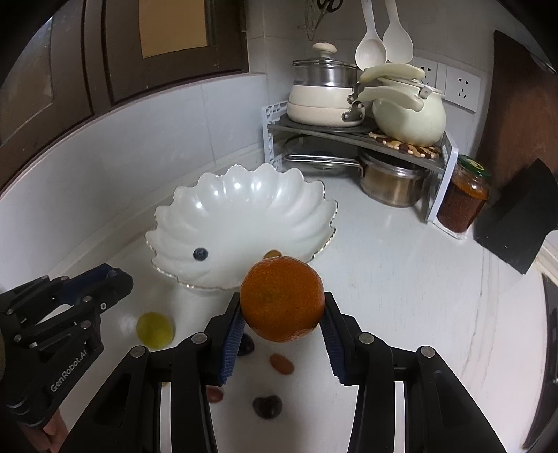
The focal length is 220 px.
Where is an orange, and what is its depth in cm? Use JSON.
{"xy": [281, 291], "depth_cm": 9.4}
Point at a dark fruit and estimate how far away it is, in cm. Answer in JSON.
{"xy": [268, 408], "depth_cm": 15.6}
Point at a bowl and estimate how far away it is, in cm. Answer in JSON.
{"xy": [219, 225], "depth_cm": 36.6}
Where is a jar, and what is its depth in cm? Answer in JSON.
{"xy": [460, 209], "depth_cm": 30.0}
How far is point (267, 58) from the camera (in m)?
0.388
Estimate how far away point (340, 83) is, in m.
0.324
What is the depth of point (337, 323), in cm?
8.2
